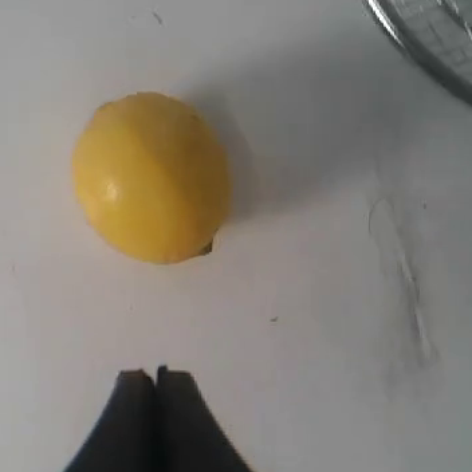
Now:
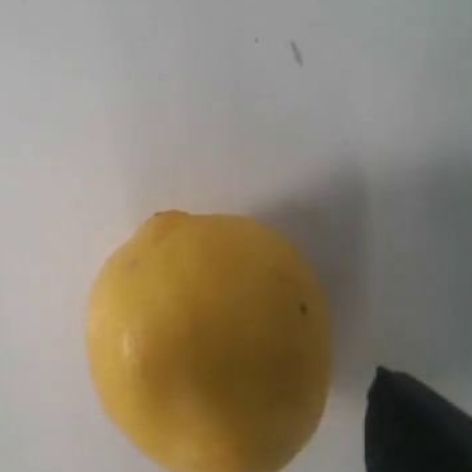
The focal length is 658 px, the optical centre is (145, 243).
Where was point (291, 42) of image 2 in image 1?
[148, 15]
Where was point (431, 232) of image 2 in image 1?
[265, 103]
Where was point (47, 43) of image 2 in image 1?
[2, 51]
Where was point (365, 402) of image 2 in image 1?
[264, 223]
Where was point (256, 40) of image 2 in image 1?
[128, 19]
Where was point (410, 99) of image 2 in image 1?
[226, 30]
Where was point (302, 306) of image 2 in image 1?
[190, 116]
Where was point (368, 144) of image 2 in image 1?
[211, 61]
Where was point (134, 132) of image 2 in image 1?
[69, 90]
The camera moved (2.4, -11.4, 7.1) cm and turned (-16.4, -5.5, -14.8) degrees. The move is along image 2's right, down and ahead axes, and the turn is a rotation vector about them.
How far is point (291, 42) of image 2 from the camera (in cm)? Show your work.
In image 1: (148, 15)
Lens distortion: small
Without the rotation = (148, 15) rotated by (16.4, 5.5, 14.8) degrees = (312, -209)
Parallax in y = -209 − 42 = -251 px
Pixels from centre = -209 − 243 = -452 px
Depth = (focal length × move down − pixels from centre × move ahead) ÷ parallax = (658 × (-11.4) − (-452) × 7.1) ÷ (-251) = (-7501.2 − (-3209.2)) ÷ (-251) = -4292 ÷ (-251) = 17.1 cm
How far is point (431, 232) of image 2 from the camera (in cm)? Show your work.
In image 1: (265, 103)
Lens distortion: small
Without the rotation = (265, 103) rotated by (16.4, 5.5, 14.8) degrees = (410, -67)
Parallax in y = -67 − 232 = -299 px
Pixels from centre = -67 − 243 = -310 px
Depth = (focal length × move down − pixels from centre × move ahead) ÷ parallax = (658 × (-11.4) − (-310) × 7.1) ÷ (-299) = (-7501.2 − (-2201)) ÷ (-299) = -5300.2 ÷ (-299) = 17.7 cm
